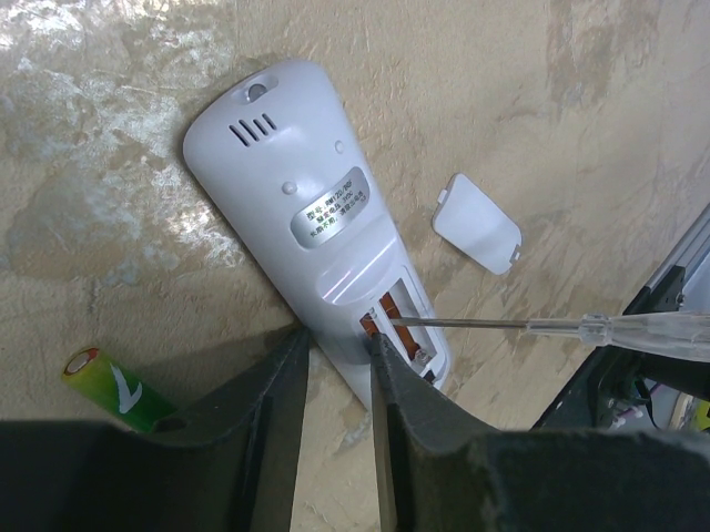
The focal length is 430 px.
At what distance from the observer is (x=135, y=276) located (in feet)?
0.363

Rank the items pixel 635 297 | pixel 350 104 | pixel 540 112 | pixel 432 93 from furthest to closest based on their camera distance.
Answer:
1. pixel 635 297
2. pixel 540 112
3. pixel 432 93
4. pixel 350 104

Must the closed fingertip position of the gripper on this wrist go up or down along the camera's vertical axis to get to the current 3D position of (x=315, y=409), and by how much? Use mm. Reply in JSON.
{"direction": "down", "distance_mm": 30}

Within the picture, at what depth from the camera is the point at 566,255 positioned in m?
0.280

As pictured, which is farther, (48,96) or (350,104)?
(350,104)

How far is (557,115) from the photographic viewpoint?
226 mm

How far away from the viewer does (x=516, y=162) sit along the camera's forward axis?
0.697 feet

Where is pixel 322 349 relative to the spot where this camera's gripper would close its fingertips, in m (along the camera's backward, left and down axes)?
(-0.011, 0.006, 0.005)

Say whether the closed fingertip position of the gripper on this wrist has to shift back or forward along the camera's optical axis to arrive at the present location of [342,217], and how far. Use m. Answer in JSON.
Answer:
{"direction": "back", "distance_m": 0.027}

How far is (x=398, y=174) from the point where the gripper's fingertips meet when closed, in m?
0.066

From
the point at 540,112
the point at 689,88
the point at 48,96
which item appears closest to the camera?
the point at 48,96

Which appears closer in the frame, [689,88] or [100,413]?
[100,413]

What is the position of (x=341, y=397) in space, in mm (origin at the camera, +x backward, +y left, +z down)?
(-174, 8, 51)

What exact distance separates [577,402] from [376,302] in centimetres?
30.2

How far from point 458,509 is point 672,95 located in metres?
0.406

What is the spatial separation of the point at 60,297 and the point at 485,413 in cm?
23.4

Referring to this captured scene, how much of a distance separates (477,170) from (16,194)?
0.539 ft

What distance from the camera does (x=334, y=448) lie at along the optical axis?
18.0 cm

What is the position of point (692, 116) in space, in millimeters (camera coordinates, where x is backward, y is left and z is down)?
(-378, -292, -135)

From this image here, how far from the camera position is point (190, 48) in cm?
10.5

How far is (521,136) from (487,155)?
0.028 meters

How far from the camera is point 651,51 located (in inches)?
11.21

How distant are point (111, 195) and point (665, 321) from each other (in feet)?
0.466

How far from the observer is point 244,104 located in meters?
0.102

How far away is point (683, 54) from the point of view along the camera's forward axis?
0.323 meters

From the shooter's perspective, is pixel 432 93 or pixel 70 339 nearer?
pixel 70 339

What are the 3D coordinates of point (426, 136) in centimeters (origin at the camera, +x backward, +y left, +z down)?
(-16.7, -2.5, -5.1)
